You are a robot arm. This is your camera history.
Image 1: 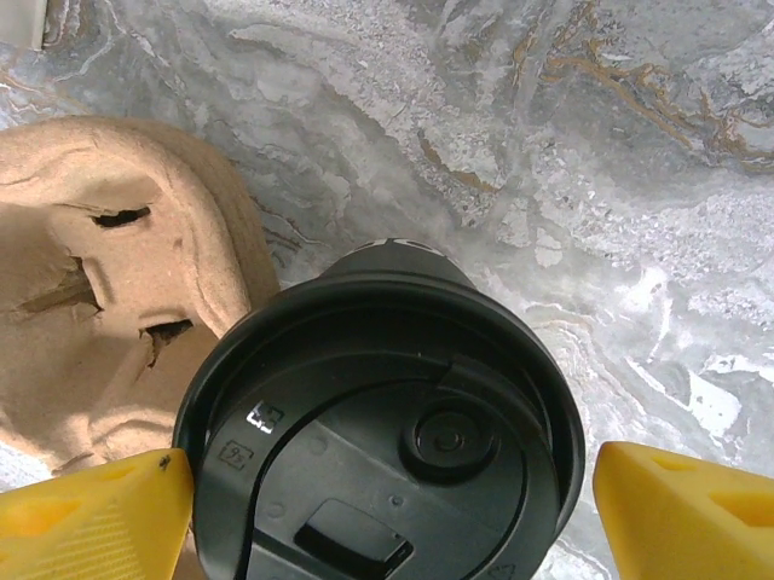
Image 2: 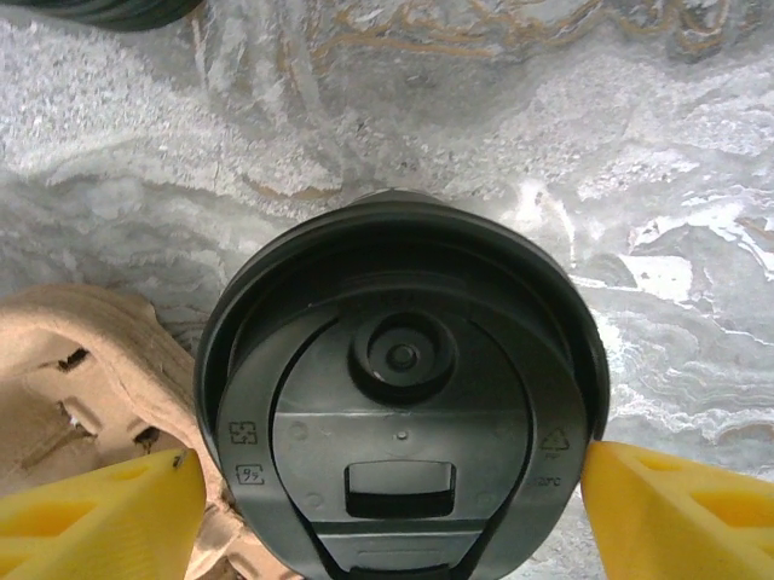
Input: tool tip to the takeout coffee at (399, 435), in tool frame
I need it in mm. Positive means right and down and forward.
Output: 1, -11, -3
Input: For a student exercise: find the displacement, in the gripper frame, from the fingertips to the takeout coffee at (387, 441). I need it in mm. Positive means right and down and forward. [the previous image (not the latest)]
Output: -1, -11, -4
